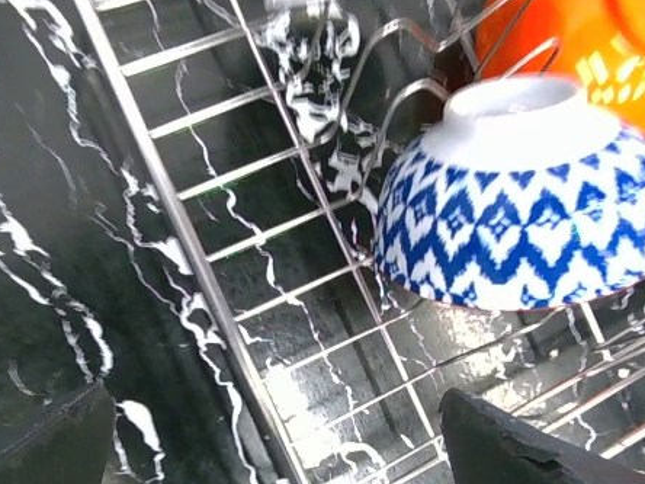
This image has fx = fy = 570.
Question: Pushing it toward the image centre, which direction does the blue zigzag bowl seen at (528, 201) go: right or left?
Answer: Left.

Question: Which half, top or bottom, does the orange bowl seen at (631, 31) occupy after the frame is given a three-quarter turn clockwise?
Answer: Top.

